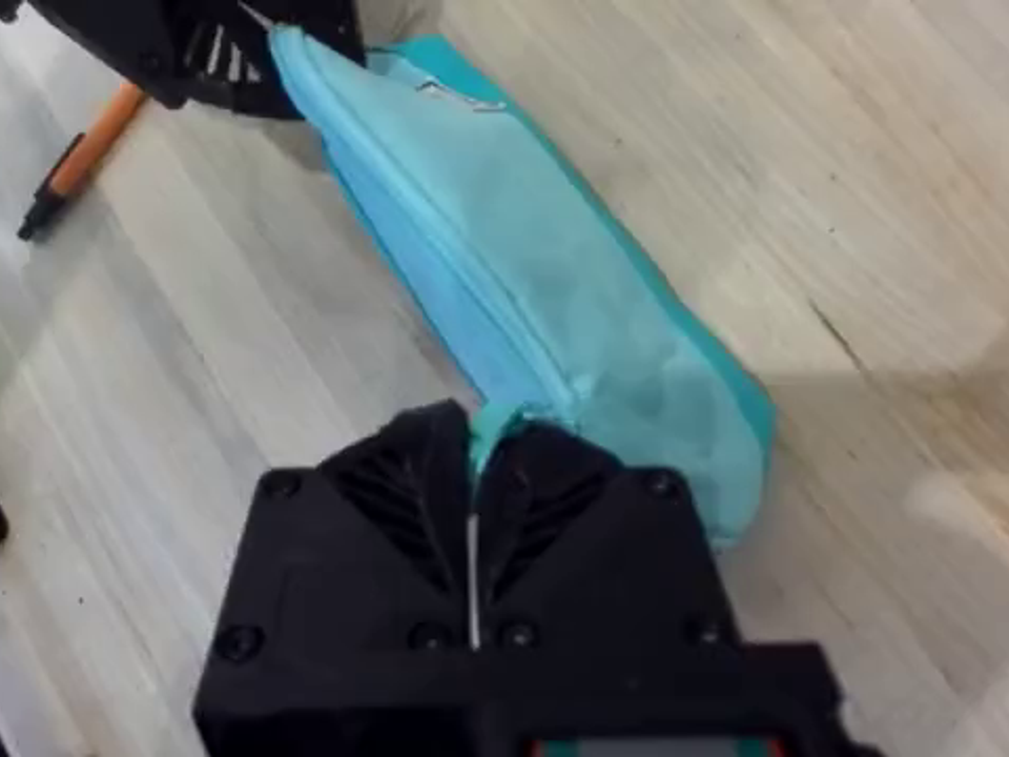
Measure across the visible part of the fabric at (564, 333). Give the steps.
Real span ≈ 21.3 cm
Edges: (319, 44), (737, 536)
Apparent span = √((737 - 319)² + (536 - 44)²) = 646 px
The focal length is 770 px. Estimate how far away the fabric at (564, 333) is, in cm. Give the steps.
Distance = focal length · real span / apparent span = 770 · 21.3 / 646 = 25.4 cm
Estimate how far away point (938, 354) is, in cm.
27.2
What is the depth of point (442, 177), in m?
0.24
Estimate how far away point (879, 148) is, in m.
0.28
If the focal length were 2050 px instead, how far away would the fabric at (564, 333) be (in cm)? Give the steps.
Distance = focal length · real span / apparent span = 2050 · 21.3 / 646 = 67.6 cm
